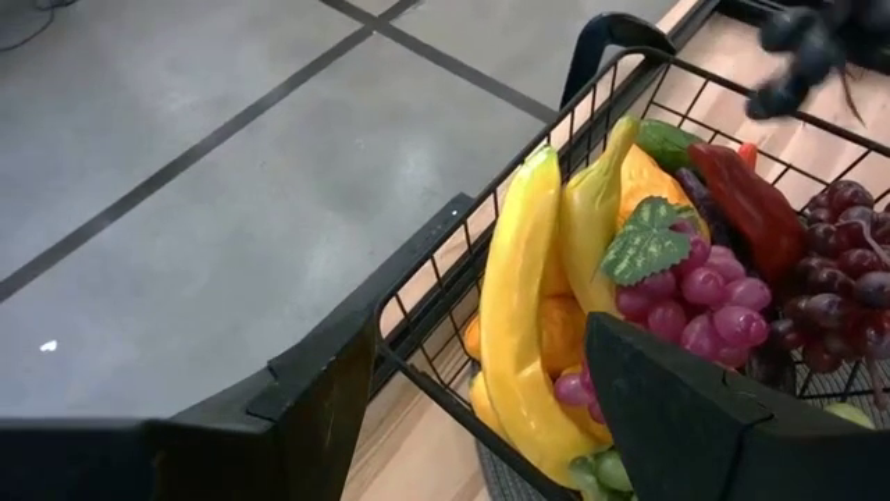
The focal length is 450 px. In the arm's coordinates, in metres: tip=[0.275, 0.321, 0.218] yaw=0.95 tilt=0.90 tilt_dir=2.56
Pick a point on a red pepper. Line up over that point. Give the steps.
Red pepper: at (753, 209)
Spot straight below the gripper: (482, 460)
Error right in the picture ~ 0.160 m
Error up in the picture ~ 0.118 m
Picture right, in the arm's axes = (cos(yaw), sin(yaw)) = (cos(0.95), sin(0.95)) = (0.582, 0.813)
Picture up, in the arm's axes = (-sin(yaw), cos(yaw)) = (-0.813, 0.582)
Move = error right * picture right + error up * picture up = 0.160 * (0.582, 0.813) + 0.118 * (-0.813, 0.582) = (-0.003, 0.199) m
New position = tip + move = (0.275, 0.321) + (-0.003, 0.199) = (0.272, 0.520) m
Length of the move = sqrt((-0.003)**2 + 0.199**2) = 0.199 m
Already lined up (within 0.02 m)? 0.199 >= 0.02, so no
